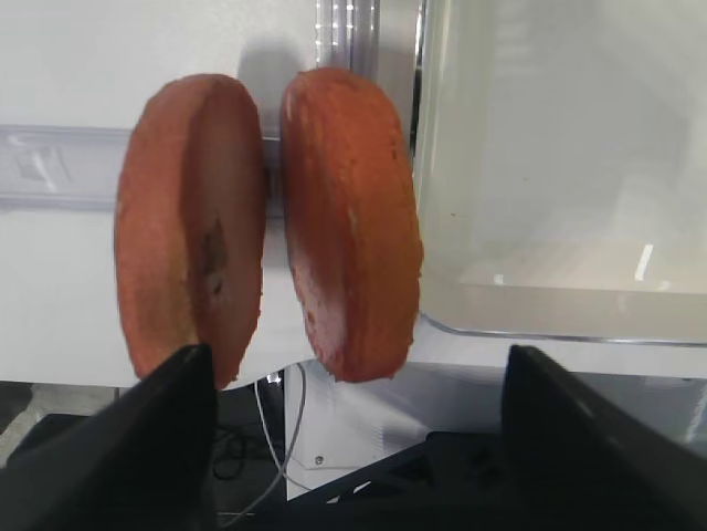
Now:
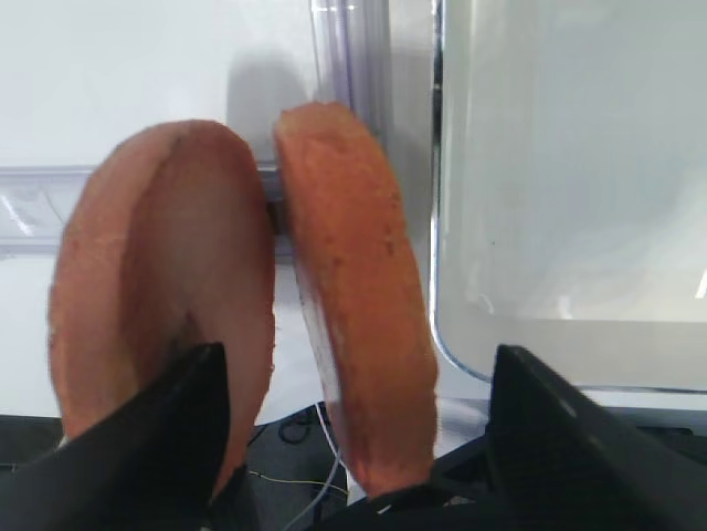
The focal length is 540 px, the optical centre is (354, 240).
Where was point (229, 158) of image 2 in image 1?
[246, 113]
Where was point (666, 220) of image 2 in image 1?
[589, 201]
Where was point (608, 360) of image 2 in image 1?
[542, 318]
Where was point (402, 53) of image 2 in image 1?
[387, 47]
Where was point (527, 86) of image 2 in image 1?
[484, 82]
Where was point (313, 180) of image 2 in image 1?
[333, 109]
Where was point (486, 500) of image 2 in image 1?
[428, 498]
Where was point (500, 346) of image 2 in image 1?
on the gripper
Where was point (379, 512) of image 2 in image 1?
[329, 502]
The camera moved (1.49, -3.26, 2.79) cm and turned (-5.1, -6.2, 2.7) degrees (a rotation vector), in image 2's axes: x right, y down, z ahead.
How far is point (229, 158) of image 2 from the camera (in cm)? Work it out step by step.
In image 1: (246, 113)
Lens distortion: small
With the camera's turn undone = (246, 113) rotated by (5.1, 6.2, -2.7) degrees = (297, 68)
Disparity in y = 68 − 158 = -90 px
Pixels from centre = 68 − 240 = -172 px
Depth = (focal length × move down − pixels from centre × move ahead) / disparity = (540 × (-3.26) − (-172) × 2.79) / (-90) = (-1760.4 − (-479.88)) / (-90) = -1280.52 / (-90) = 14.2 cm
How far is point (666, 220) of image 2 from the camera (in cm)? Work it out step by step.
In image 1: (589, 201)
Lens distortion: small
With the camera's turn undone = (589, 201) rotated by (5.1, 6.2, -2.7) degrees = (662, 135)
Disparity in y = 135 − 220 = -85 px
Pixels from centre = 135 − 240 = -105 px
Depth = (focal length × move down − pixels from centre × move ahead) / disparity = (540 × (-3.26) − (-105) × 2.79) / (-85) = (-1760.4 − (-292.95)) / (-85) = -1467.45 / (-85) = 17.3 cm
